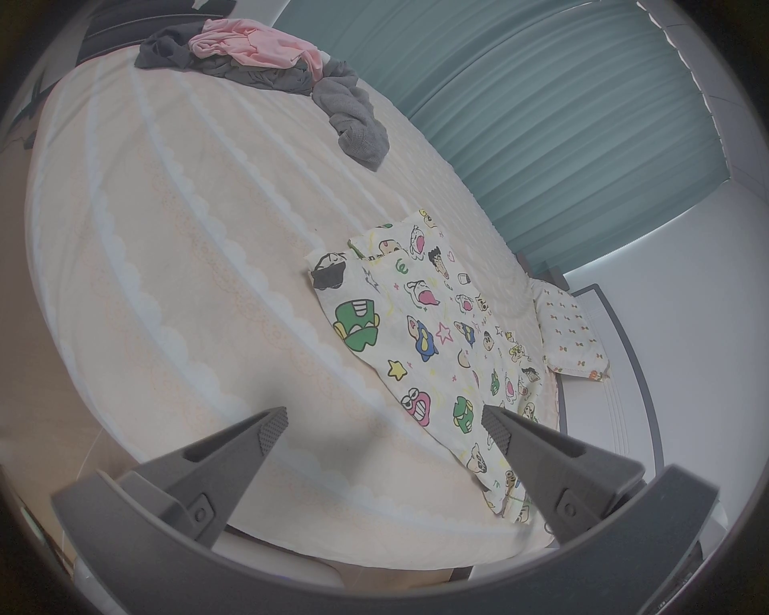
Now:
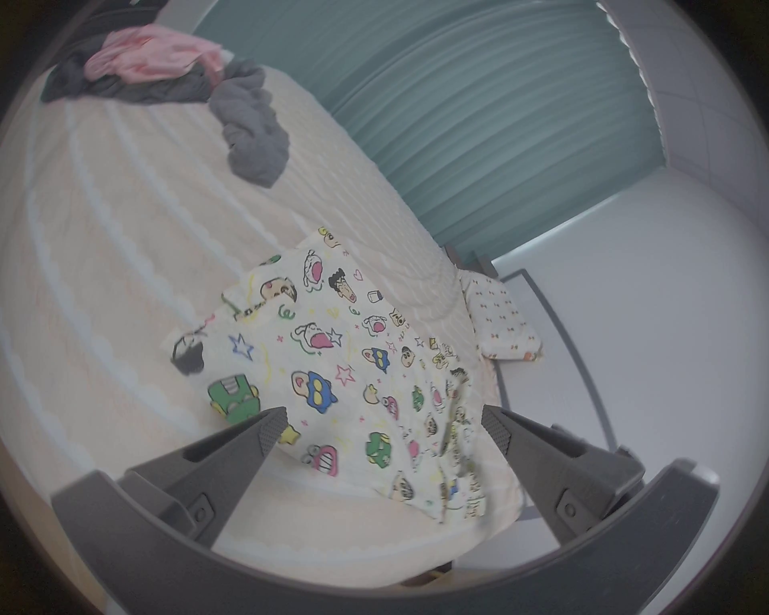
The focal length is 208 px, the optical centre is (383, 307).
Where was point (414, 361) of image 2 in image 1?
[493, 348]
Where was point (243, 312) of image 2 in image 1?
[367, 258]
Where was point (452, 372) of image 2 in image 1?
[523, 371]
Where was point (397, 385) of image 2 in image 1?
[479, 363]
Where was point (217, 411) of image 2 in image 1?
[338, 332]
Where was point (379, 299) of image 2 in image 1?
[467, 282]
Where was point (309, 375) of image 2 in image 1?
[418, 323]
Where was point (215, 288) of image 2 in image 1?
[342, 235]
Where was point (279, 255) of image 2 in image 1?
[390, 223]
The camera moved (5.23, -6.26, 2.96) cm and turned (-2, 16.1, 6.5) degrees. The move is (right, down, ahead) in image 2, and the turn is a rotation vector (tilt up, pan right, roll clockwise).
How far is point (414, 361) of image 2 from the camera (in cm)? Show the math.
In image 1: (493, 348)
Lens distortion: too large to triangulate
Depth by eye ≈ 41.9 cm
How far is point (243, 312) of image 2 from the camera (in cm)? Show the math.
In image 1: (367, 258)
Lens distortion: too large to triangulate
Depth by eye ≈ 18.4 cm
